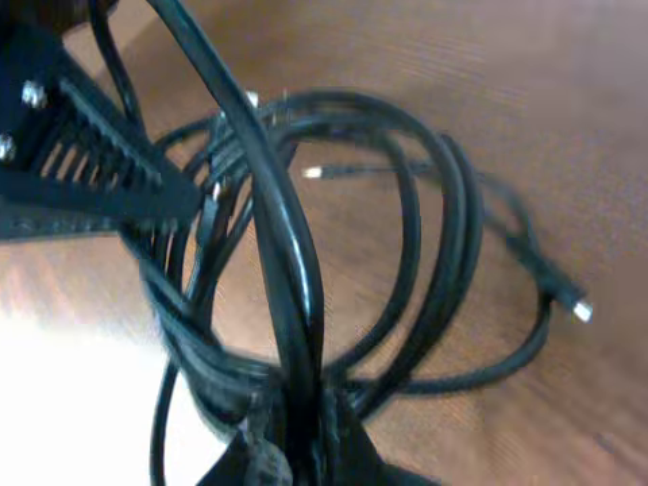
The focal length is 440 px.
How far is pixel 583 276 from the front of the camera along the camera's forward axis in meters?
0.23

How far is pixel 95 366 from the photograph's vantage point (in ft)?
1.12

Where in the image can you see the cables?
(420, 243)

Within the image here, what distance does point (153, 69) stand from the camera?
0.60 m

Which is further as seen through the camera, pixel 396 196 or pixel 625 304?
pixel 396 196

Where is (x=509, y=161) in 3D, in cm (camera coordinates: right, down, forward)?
(11.9, -5.2, 28.4)

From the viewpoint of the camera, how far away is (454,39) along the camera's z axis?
368 mm

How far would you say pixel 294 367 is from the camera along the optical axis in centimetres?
8.8

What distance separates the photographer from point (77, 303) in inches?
15.55

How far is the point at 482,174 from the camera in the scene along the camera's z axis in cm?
28.7

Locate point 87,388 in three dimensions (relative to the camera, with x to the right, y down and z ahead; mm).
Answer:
(-185, 113, 334)

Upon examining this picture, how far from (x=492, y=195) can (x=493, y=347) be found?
9.8 centimetres

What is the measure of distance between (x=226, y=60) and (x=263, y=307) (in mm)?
350

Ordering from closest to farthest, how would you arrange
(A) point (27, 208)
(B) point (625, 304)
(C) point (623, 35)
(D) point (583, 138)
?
(A) point (27, 208) → (B) point (625, 304) → (D) point (583, 138) → (C) point (623, 35)

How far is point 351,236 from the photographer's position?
0.999ft

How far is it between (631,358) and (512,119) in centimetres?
16.8

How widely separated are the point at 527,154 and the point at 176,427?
0.29 m
